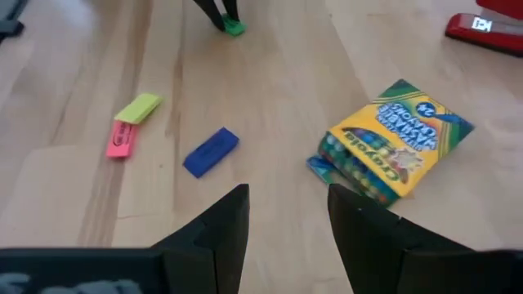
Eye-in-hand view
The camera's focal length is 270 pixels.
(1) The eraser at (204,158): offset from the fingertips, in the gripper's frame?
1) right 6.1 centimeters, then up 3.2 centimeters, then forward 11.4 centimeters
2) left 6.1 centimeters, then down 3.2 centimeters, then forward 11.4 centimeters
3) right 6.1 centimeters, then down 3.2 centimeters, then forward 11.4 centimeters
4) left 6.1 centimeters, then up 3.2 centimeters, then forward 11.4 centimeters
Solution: 2) left 6.1 centimeters, then down 3.2 centimeters, then forward 11.4 centimeters
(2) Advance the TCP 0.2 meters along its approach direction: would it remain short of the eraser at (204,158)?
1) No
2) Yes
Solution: 1) No
